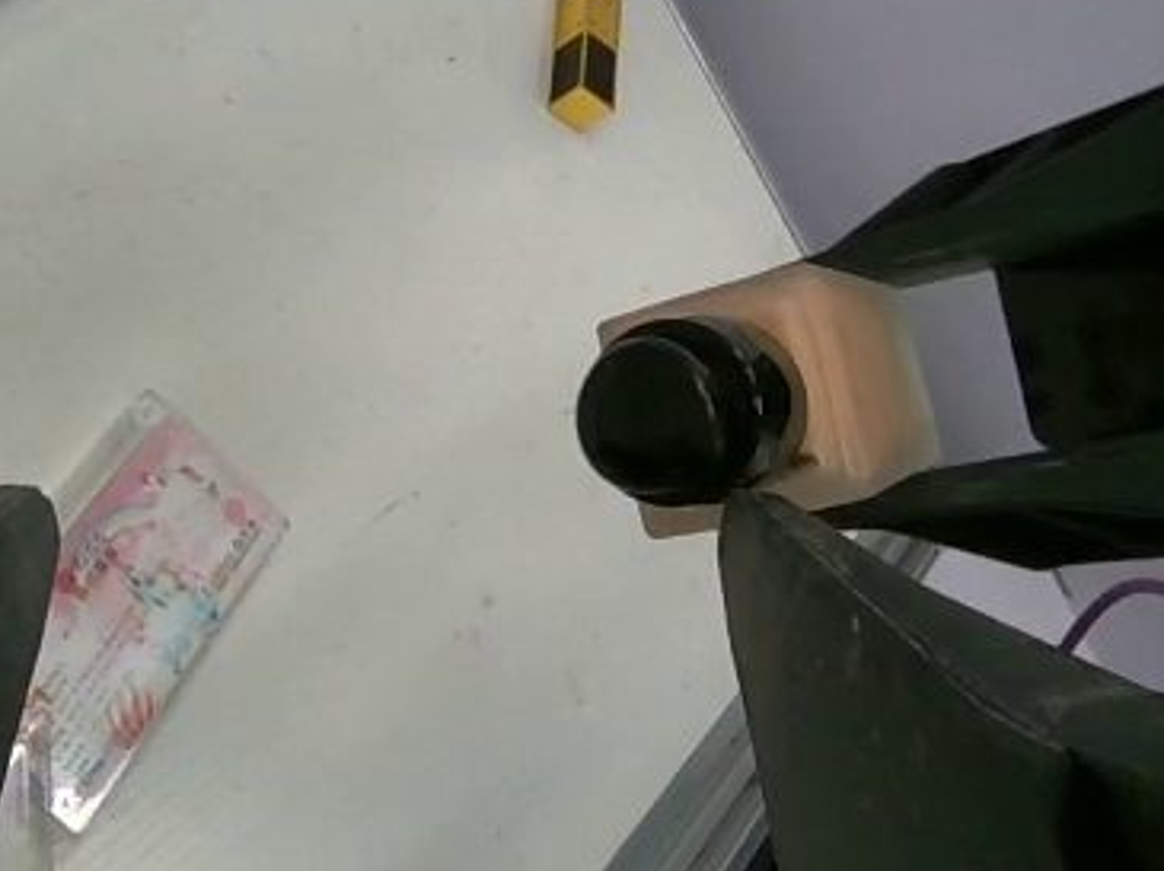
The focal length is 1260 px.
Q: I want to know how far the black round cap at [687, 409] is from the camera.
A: 14.4 centimetres.
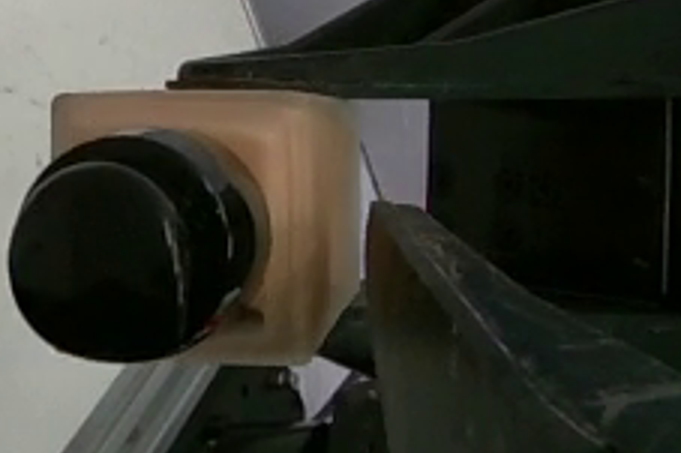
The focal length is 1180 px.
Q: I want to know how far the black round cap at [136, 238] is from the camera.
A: 11.4 centimetres.
